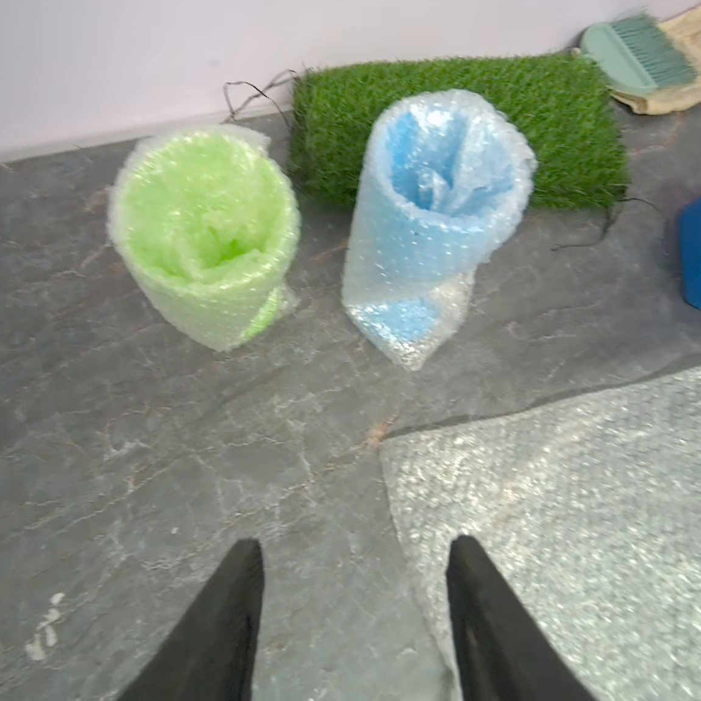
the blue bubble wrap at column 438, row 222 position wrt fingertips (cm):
5 right, 4 up, 15 forward
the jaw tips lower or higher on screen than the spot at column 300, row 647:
higher
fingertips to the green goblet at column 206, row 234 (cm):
8 left, 2 up, 18 forward
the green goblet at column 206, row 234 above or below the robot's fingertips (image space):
above
